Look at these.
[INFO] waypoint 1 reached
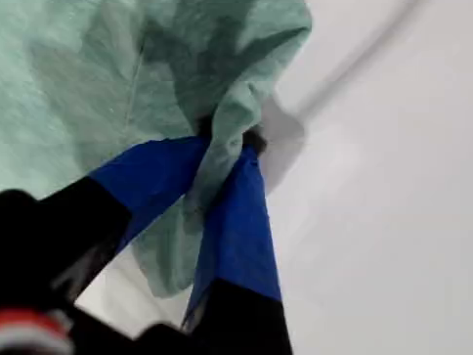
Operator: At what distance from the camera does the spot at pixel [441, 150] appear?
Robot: 178 millimetres
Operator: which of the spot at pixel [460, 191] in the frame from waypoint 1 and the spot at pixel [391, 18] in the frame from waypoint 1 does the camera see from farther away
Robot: the spot at pixel [460, 191] in the frame from waypoint 1
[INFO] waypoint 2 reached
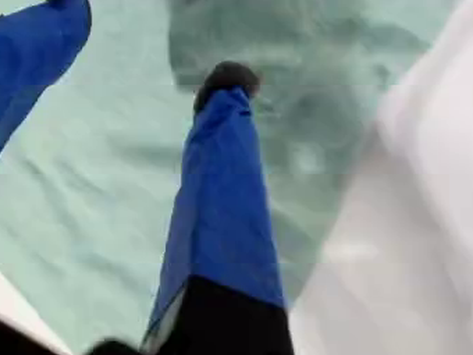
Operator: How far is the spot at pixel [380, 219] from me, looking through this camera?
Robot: 265 millimetres
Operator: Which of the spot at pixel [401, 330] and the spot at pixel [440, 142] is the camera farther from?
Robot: the spot at pixel [401, 330]
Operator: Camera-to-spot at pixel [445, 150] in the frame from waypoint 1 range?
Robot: 178 millimetres
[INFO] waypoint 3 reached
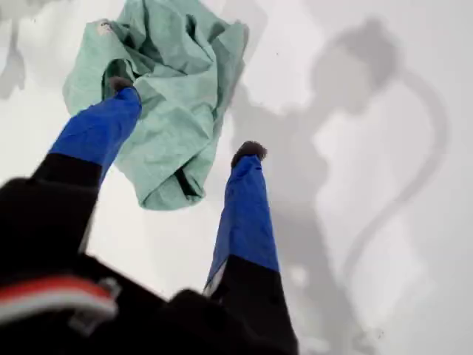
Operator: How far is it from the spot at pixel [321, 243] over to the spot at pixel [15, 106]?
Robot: 390 millimetres
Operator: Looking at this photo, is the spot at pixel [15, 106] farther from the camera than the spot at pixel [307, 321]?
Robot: yes
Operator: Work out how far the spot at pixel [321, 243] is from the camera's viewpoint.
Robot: 261 millimetres
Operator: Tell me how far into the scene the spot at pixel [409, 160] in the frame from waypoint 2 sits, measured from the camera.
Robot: 247 millimetres
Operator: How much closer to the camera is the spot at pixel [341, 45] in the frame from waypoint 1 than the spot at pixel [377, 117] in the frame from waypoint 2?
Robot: 80 millimetres
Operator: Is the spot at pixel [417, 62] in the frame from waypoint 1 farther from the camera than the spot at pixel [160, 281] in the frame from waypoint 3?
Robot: no
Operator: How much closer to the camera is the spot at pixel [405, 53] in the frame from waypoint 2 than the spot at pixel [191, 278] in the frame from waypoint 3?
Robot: 90 millimetres
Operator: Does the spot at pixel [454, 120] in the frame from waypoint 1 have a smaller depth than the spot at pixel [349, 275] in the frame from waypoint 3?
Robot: yes
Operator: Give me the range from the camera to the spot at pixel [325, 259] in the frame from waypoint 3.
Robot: 261 millimetres
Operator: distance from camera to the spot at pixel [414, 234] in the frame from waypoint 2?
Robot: 262 millimetres
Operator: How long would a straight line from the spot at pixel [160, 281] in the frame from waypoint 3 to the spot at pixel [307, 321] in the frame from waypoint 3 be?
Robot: 140 millimetres
